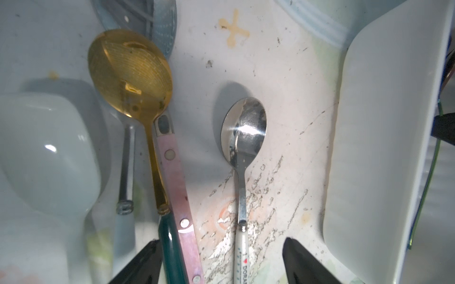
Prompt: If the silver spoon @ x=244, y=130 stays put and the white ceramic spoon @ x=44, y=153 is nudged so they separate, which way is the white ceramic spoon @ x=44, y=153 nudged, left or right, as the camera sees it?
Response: Left.

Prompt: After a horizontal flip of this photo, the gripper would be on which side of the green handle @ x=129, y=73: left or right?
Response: Left.

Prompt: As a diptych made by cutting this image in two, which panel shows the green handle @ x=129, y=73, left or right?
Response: Left.

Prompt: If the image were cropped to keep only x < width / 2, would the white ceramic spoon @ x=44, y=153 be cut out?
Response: No.

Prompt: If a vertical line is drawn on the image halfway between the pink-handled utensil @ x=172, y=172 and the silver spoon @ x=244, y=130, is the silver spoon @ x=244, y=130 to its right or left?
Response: Right.

